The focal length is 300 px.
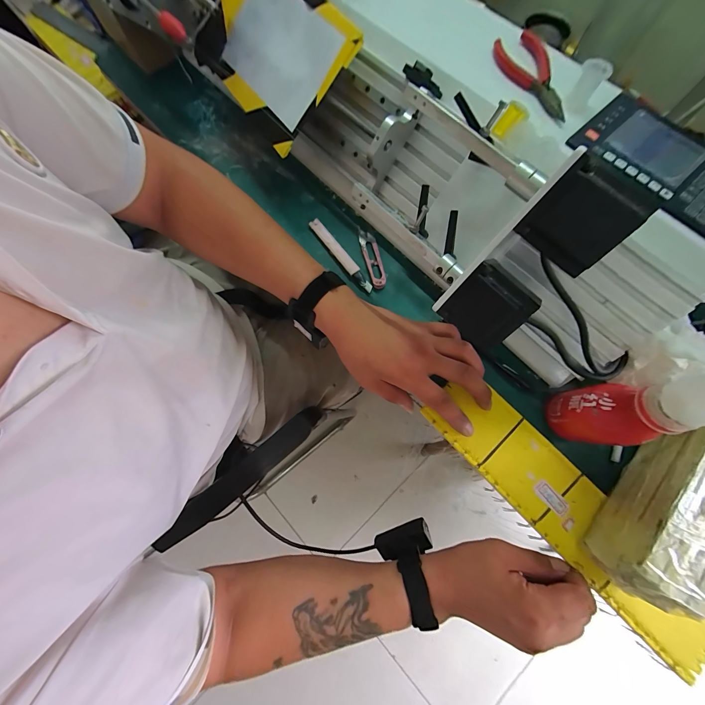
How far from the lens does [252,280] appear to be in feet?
1.167

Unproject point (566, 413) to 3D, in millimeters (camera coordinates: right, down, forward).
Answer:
(224, 64, 312)

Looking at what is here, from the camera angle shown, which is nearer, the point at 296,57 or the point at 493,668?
the point at 296,57

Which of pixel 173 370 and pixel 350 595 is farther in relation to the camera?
pixel 350 595

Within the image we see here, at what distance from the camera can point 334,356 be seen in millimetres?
533

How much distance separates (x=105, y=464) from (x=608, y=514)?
0.447 m

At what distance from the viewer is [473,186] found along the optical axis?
31.2 centimetres

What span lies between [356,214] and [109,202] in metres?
0.285

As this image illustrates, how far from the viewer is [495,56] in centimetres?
32.4

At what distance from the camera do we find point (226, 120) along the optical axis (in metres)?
0.479

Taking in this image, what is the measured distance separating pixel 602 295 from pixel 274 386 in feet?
1.520

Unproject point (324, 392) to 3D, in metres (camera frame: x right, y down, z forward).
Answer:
(-0.051, 0.071, 0.535)

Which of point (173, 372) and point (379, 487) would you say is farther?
point (379, 487)

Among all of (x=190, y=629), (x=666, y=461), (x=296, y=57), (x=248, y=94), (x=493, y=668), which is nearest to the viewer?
(x=190, y=629)

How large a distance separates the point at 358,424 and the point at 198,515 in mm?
595

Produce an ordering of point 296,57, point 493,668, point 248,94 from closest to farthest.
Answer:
point 296,57
point 248,94
point 493,668

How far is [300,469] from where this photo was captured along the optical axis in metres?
1.069

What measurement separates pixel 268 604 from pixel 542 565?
29.1 cm

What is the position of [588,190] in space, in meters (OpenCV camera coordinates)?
(0.150, -0.103, 0.190)

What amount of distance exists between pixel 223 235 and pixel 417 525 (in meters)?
0.425

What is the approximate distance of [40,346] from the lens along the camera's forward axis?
0.177 m

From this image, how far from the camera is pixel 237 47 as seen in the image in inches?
15.61

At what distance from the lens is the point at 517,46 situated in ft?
1.073
